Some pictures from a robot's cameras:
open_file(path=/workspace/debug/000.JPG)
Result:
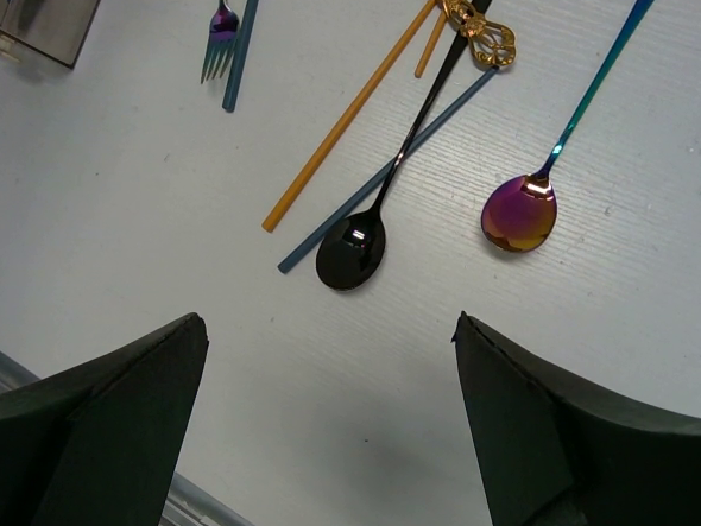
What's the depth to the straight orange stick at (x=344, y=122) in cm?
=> 30.7
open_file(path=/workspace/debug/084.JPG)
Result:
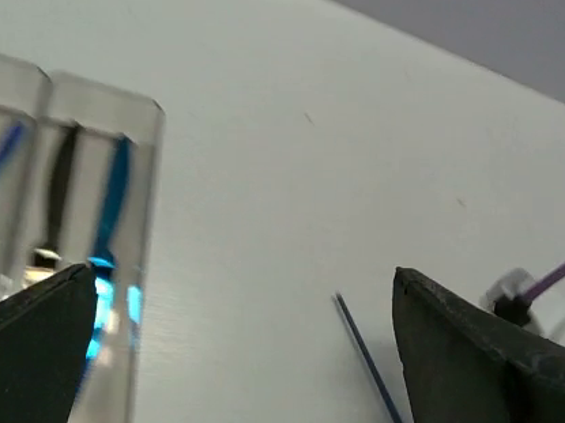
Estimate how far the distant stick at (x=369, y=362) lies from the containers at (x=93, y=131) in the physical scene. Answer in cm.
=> 30.0
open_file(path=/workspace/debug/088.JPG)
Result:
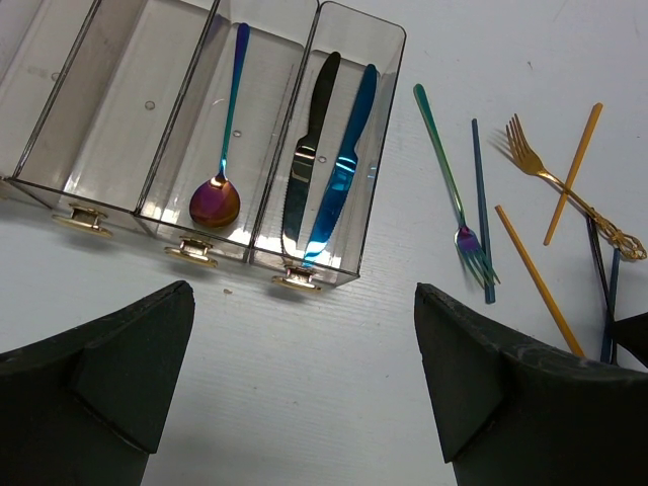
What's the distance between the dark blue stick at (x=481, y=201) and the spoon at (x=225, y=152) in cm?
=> 24.7
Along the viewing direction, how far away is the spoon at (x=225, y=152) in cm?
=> 34.6
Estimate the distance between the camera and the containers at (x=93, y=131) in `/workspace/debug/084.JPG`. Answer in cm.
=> 40.8
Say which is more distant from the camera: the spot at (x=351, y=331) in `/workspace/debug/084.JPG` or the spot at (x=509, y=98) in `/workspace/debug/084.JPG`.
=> spot at (x=509, y=98) in `/workspace/debug/084.JPG`
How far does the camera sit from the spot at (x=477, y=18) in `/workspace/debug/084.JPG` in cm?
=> 64.9
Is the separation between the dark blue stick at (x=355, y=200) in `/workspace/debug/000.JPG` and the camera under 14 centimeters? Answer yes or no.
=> no
